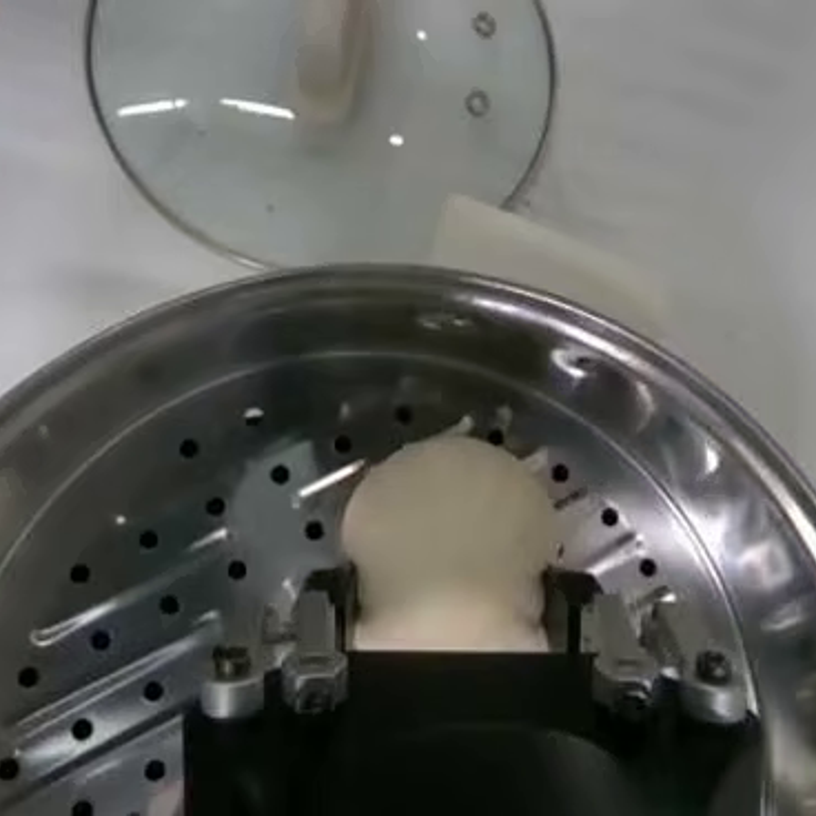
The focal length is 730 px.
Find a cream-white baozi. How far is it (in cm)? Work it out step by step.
Location: (446, 533)
Endpoints: (340, 538), (564, 538)
Size in the image = 564 - 340 = 224 px
True size: about 7.1 cm
Depth = focal length * true size / size in the image = 730 * 7.1 / 224 = 23.1 cm
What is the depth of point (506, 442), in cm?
26.7
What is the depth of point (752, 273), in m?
0.457
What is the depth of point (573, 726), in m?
0.146
